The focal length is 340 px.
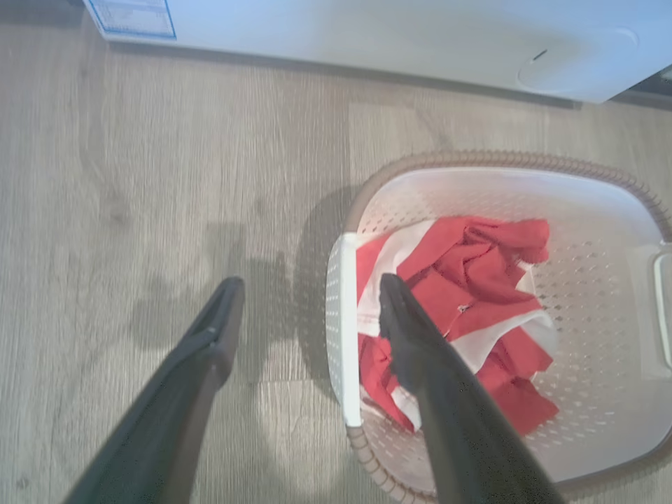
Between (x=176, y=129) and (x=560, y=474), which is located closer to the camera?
(x=560, y=474)

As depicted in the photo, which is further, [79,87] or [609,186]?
[79,87]

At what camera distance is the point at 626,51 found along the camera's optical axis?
1.115 ft

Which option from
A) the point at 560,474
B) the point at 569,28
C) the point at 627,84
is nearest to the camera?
the point at 560,474

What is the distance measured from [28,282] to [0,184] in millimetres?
100

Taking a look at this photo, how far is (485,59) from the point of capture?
0.352m

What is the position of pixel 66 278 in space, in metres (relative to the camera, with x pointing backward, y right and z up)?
(-0.307, -0.252, -0.025)

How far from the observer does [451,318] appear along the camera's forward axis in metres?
0.305

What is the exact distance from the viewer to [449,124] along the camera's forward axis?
0.423 meters

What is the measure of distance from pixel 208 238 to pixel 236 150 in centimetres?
9.9

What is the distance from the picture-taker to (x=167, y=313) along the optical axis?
12.66 inches

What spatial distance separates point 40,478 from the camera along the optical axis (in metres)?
0.280

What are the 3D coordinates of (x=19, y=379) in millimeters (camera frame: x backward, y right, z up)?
(-287, -282, -114)

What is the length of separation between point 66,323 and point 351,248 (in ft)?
0.916

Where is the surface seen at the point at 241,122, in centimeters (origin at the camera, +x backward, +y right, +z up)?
(-36.2, -10.1, 13.9)

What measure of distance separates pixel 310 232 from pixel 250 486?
0.812 feet

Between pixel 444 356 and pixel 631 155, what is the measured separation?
60.6 cm

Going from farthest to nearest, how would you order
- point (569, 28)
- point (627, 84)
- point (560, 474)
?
point (627, 84) > point (569, 28) > point (560, 474)

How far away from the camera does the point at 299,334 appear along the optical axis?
34.6 cm

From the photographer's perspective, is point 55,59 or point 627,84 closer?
point 55,59

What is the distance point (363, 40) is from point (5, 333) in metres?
0.427

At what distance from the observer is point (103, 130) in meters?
0.330

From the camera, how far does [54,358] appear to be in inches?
11.66
